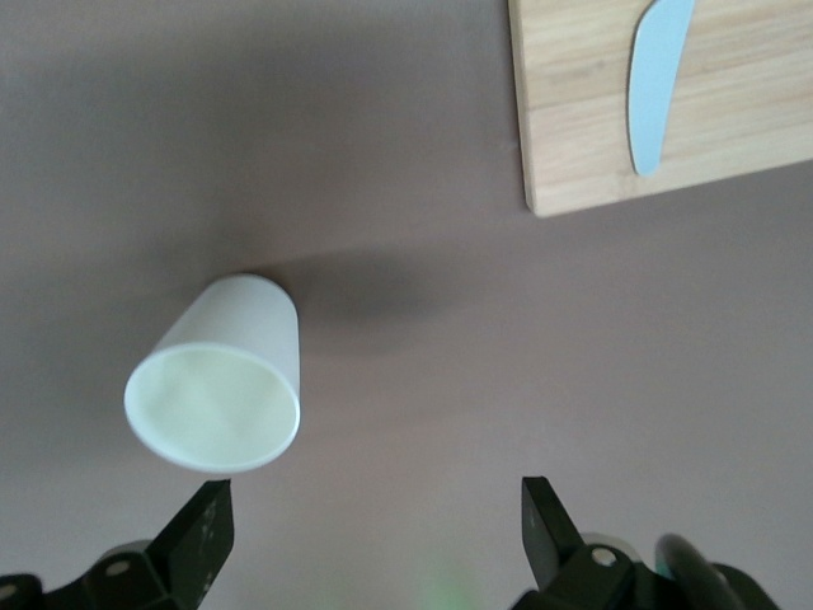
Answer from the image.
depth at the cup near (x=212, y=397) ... 10.4 in
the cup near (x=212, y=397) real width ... 2.8 in
